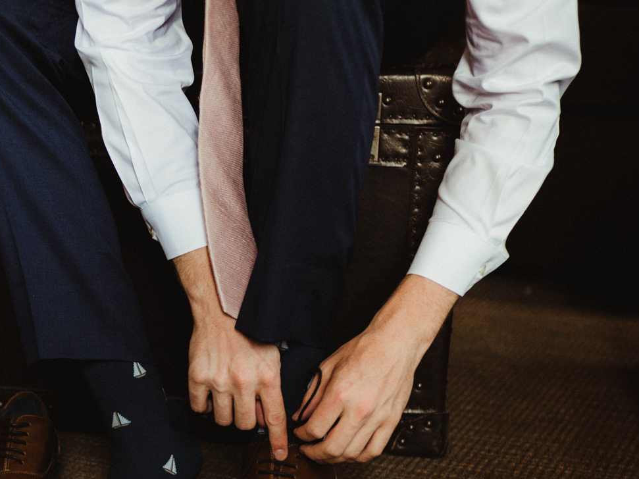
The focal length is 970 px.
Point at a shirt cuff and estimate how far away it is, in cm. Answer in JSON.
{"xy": [455, 256], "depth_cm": 90.8}
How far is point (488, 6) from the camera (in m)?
0.878
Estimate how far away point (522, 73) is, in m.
0.888
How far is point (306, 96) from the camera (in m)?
0.876
